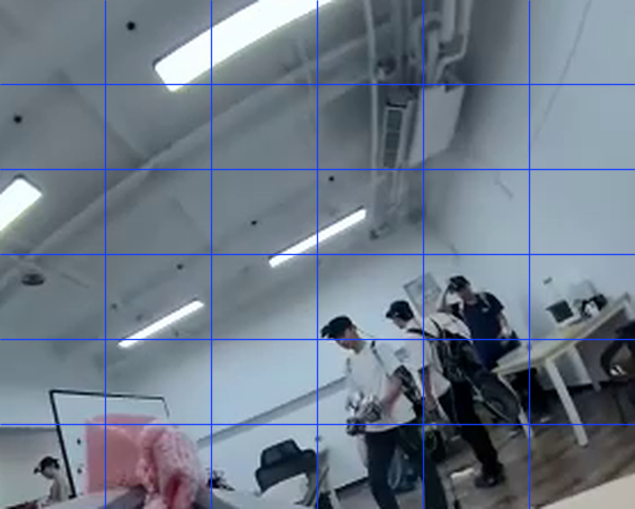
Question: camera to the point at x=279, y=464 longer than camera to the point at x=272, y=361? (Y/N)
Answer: N

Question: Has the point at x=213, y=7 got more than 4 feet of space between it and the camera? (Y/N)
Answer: Y

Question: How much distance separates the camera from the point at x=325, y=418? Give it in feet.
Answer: About 14.7 feet

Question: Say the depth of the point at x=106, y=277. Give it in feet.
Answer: About 11.9 feet

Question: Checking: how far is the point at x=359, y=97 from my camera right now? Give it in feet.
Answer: About 12.2 feet

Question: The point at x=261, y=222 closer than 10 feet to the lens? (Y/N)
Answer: N

